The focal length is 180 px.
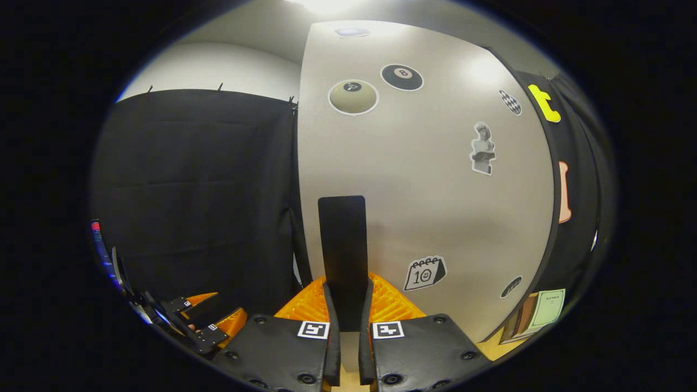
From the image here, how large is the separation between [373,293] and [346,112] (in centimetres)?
17.8

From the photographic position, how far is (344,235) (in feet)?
0.374

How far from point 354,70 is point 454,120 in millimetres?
129

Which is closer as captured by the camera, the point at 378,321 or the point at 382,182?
the point at 378,321

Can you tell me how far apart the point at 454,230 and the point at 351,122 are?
0.151 m

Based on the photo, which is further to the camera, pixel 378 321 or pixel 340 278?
pixel 340 278

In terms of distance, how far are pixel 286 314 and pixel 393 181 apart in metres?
0.140

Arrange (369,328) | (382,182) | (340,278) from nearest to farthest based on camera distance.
(369,328) → (340,278) → (382,182)

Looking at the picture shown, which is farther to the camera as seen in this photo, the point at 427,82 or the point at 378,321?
the point at 427,82

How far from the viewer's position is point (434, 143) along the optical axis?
5.68 inches

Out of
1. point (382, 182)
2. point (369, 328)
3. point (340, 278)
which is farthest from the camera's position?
point (382, 182)

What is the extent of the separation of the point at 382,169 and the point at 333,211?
66mm

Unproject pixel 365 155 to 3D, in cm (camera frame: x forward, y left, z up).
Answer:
(15.2, -1.5, 4.1)

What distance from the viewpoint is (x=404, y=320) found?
0.063 m

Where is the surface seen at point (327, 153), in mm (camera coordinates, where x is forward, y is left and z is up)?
(154, 19, 44)

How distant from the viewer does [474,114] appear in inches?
5.57

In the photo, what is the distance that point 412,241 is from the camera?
5.78 inches

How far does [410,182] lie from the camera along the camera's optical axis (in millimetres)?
147

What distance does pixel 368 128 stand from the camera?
15.2cm

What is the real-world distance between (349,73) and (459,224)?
218 millimetres

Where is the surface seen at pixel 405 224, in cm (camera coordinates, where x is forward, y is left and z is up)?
(14.8, -5.0, -2.9)

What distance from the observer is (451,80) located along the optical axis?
5.41 inches

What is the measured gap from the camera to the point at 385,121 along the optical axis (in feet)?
0.494
